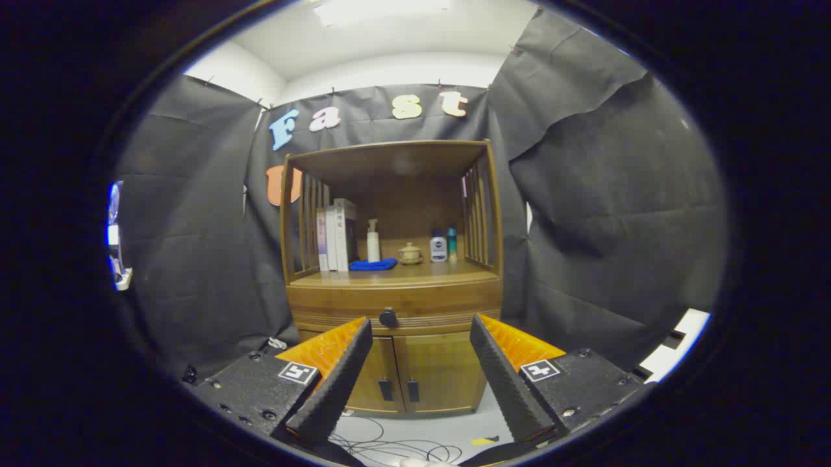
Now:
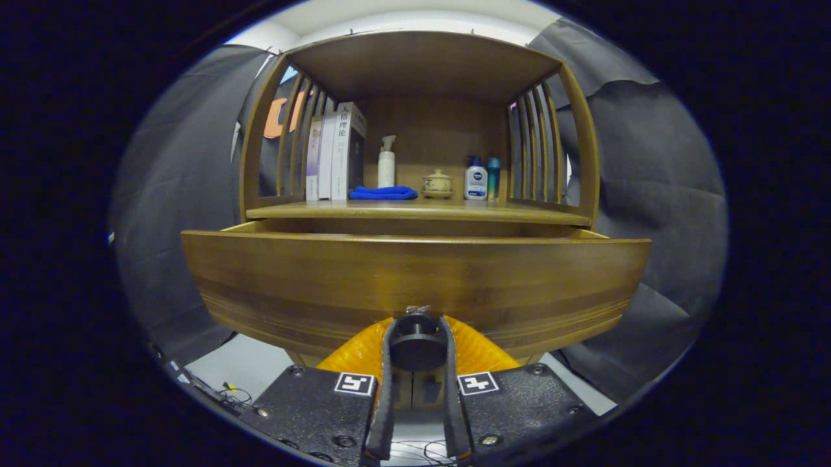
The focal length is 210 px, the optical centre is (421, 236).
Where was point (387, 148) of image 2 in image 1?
[372, 229]
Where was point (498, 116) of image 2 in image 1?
[454, 188]
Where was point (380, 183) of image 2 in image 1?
[370, 255]
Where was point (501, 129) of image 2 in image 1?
[456, 201]
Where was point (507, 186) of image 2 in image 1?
[463, 247]
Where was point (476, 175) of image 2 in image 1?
[437, 244]
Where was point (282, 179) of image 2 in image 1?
[305, 257]
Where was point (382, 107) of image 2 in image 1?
[365, 193]
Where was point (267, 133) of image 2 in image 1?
[273, 200]
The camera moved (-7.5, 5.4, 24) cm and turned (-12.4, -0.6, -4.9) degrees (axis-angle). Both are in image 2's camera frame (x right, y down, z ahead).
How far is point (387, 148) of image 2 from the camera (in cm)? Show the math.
Match in image 1: (372, 229)
Lens distortion: too large to triangulate
Depth by eye ≈ 50.7 cm
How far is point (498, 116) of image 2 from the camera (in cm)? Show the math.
Match in image 1: (454, 188)
Lens distortion: too large to triangulate
Depth by eye ≈ 50.6 cm
